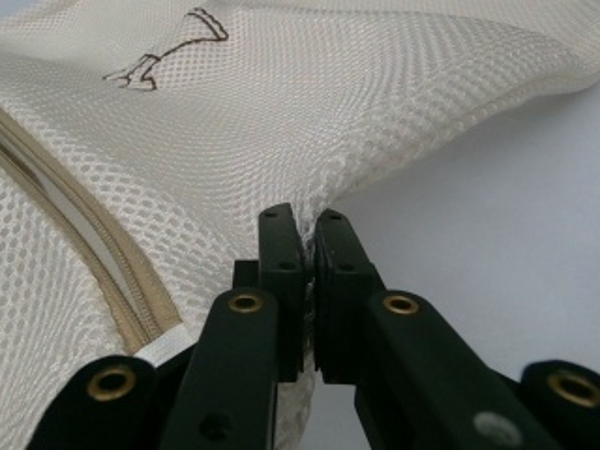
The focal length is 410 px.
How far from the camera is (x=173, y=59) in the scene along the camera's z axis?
9.48 inches

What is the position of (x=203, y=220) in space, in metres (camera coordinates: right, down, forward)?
(-0.027, -0.001, 0.112)

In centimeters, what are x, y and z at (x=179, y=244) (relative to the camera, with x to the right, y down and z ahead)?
(-3.1, 0.5, 10.1)

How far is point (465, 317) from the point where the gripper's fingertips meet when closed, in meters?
0.08

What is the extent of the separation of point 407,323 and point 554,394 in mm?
20

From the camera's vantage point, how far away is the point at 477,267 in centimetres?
17.0

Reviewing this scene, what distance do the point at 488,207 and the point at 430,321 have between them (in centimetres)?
13.8

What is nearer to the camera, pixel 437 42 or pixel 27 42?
pixel 437 42

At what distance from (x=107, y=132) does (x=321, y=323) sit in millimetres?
136

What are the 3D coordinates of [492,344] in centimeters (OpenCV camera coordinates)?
(6.8, 4.3, 15.2)

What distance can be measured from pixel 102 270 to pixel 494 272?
14.4cm

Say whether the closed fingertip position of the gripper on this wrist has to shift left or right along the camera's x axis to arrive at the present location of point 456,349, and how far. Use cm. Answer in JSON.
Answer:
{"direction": "right", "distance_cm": 2.4}

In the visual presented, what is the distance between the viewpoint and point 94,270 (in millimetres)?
108

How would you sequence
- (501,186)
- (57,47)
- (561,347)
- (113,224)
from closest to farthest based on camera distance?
(113,224), (561,347), (501,186), (57,47)

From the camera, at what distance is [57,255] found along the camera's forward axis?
0.393 ft

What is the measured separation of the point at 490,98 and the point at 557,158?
82mm

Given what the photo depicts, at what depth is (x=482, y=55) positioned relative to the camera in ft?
0.49

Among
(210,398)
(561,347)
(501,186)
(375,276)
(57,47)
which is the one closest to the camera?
(210,398)

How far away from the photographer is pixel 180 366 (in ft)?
0.21

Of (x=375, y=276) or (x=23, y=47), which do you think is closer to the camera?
(x=375, y=276)

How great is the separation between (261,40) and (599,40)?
18.4 cm

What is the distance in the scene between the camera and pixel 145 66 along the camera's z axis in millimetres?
243

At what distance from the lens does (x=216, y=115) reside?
8.26 inches

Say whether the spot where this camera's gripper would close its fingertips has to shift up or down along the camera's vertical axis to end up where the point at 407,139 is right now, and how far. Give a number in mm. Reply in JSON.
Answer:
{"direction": "up", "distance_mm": 32}

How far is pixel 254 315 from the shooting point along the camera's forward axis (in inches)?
2.61

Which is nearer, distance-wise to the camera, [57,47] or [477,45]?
[477,45]

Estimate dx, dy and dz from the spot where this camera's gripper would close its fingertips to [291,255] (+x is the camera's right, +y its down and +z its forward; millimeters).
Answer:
(0, 0, -30)
